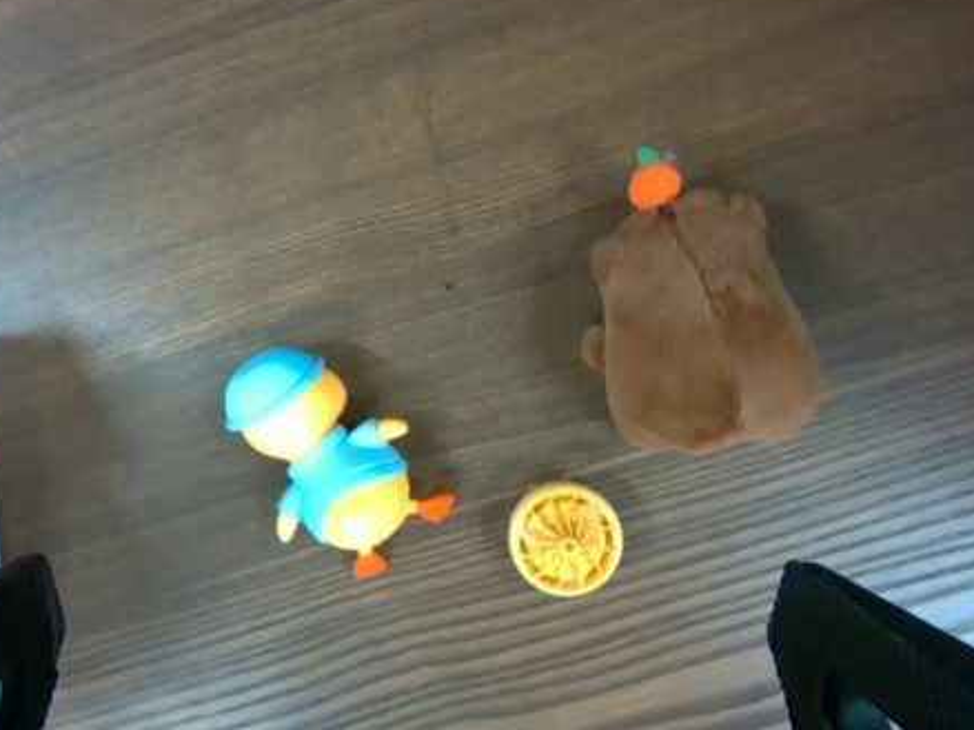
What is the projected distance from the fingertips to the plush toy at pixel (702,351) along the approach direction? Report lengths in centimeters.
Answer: 16.9
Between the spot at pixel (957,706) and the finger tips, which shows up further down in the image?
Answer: the spot at pixel (957,706)
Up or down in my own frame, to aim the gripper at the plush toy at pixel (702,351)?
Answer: down
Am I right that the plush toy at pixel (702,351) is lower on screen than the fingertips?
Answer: no
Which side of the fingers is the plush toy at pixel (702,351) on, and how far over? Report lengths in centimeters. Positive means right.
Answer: 10.4
